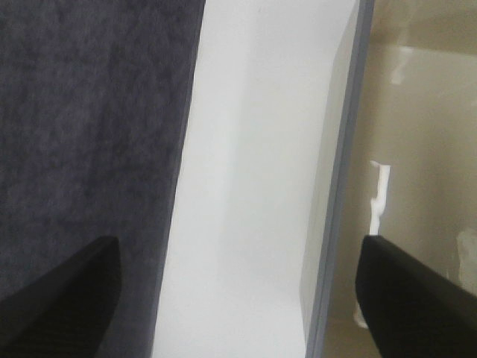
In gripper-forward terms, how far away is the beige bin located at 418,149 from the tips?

28.6 cm

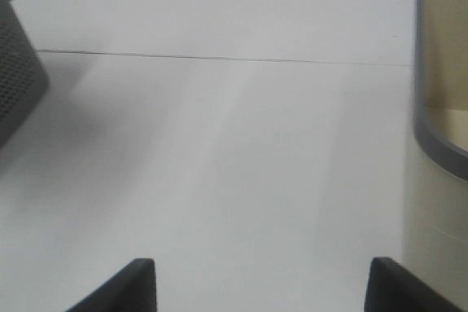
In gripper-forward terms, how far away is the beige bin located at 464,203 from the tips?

13.0 cm

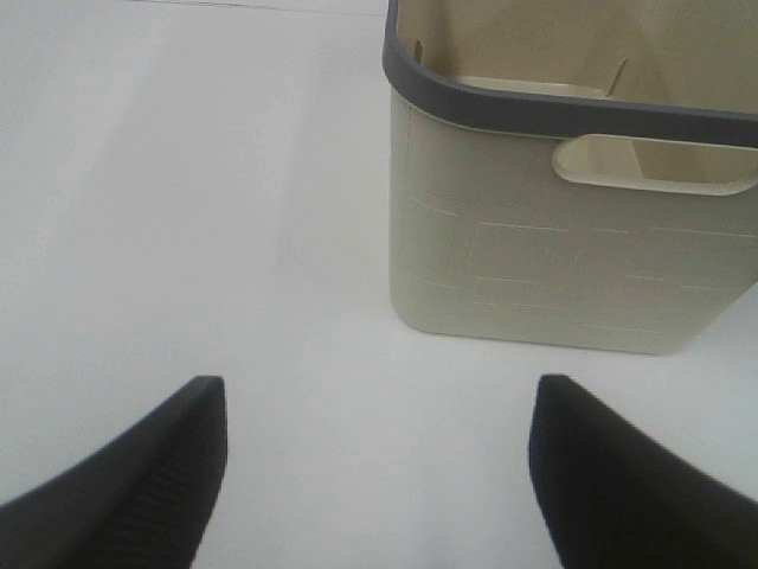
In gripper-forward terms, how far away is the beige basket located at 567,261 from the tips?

20.2 cm

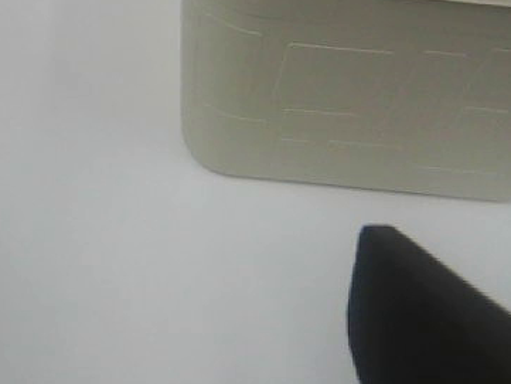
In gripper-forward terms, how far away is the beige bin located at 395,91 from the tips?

20.1 cm

